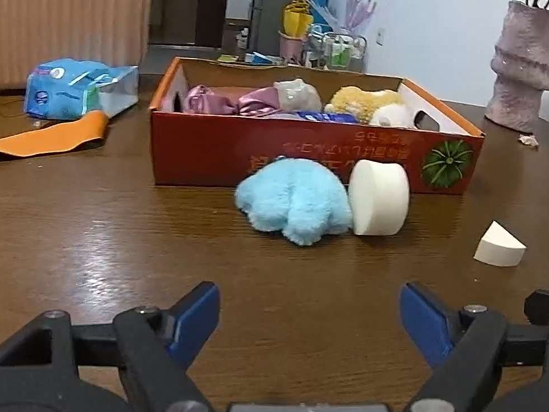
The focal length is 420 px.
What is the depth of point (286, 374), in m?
0.212
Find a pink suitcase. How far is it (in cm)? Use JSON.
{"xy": [58, 9], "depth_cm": 48.9}
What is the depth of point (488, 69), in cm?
116.9
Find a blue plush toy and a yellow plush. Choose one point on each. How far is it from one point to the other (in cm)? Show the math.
Blue plush toy: at (293, 203), depth: about 32.5 cm
Yellow plush: at (360, 100), depth: about 54.2 cm
Gap across the image: about 14.8 cm
Depth gap = 54.2 - 32.5 = 21.7 cm
Total distance = sqrt(gap across the image^2 + depth gap^2) = sqrt(14.8^2 + 21.7^2) = 26.3 cm
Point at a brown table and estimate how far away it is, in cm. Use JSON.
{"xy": [32, 238], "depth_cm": 26.6}
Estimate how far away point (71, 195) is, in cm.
32.8
